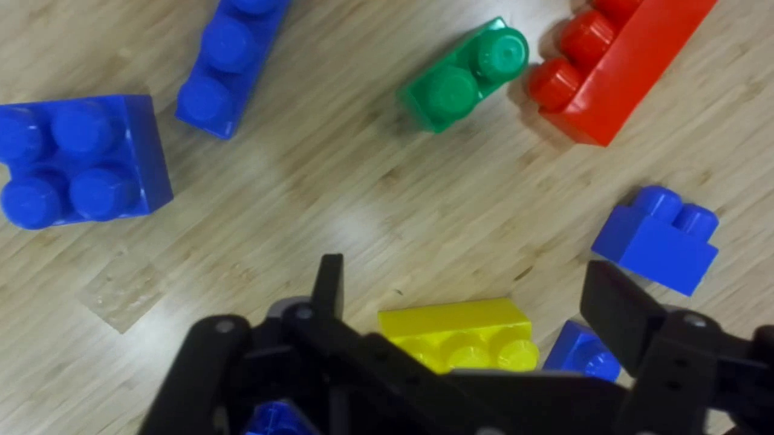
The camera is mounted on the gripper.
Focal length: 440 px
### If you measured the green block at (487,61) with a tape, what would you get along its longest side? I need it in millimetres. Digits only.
67

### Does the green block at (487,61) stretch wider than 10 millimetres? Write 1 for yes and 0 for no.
1

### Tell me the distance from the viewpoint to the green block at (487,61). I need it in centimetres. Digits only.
22.2

